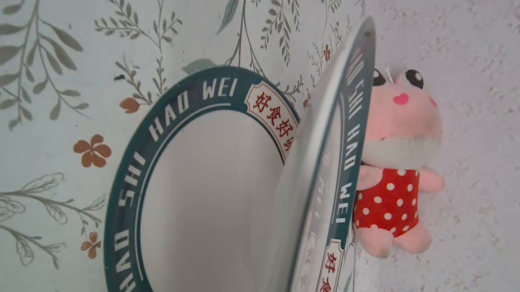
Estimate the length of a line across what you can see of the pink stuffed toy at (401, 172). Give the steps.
Physical size ≈ 19.6 cm
Endpoints: (391, 246), (417, 71)
Apparent size = √((417 − 391)² + (246 − 71)²) = 177 px
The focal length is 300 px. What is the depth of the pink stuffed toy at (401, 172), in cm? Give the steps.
Depth = focal length × physical size / apparent size = 300 × 19.6 / 177 = 33.2 cm
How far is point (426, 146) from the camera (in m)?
0.33
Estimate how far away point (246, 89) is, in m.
0.20
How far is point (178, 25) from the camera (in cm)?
18.9
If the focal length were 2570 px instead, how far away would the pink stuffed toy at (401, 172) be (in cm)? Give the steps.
Depth = focal length × physical size / apparent size = 2570 × 19.6 / 177 = 284.6 cm
